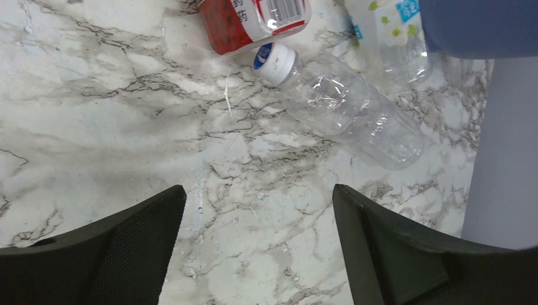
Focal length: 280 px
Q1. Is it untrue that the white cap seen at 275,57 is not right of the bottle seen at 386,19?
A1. no

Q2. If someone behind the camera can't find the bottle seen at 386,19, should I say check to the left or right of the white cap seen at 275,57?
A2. right

